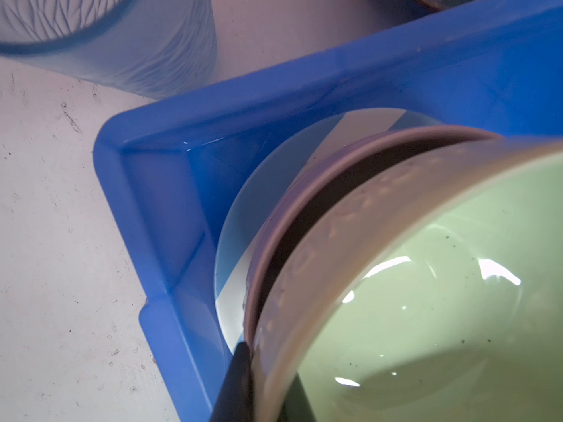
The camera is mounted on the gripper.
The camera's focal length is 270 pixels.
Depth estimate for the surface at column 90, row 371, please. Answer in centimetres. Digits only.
22.9
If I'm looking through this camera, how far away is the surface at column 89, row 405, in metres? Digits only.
0.236
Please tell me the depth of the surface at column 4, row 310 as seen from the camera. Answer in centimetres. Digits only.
20.7
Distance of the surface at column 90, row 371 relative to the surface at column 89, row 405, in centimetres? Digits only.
3.5
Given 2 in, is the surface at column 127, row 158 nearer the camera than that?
nope
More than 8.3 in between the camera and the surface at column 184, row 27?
nope
